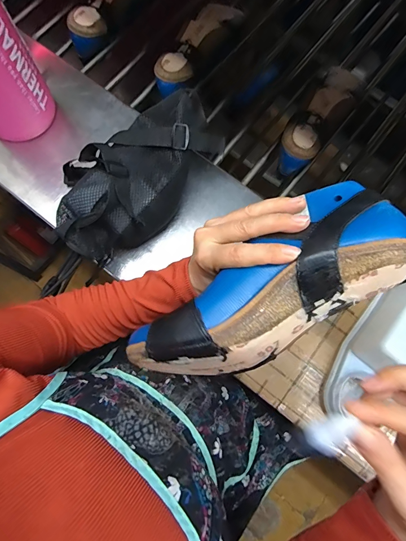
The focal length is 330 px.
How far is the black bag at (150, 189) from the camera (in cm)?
45.8
